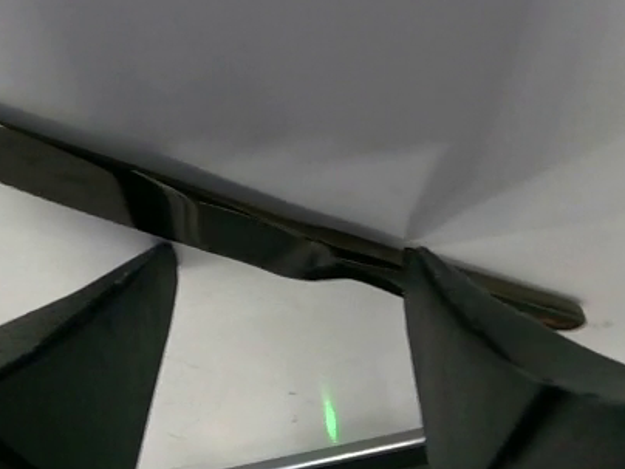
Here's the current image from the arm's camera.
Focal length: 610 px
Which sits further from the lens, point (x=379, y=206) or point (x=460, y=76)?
Point (x=379, y=206)
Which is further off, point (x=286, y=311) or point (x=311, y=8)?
Point (x=286, y=311)
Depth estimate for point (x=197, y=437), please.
Roughly 28.5 cm
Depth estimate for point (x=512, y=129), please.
Roughly 12.2 cm
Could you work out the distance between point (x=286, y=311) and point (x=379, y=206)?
Roughly 5.5 cm
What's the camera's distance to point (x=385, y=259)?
Roughly 15.9 cm
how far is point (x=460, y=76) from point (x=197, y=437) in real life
Roughly 22.8 cm
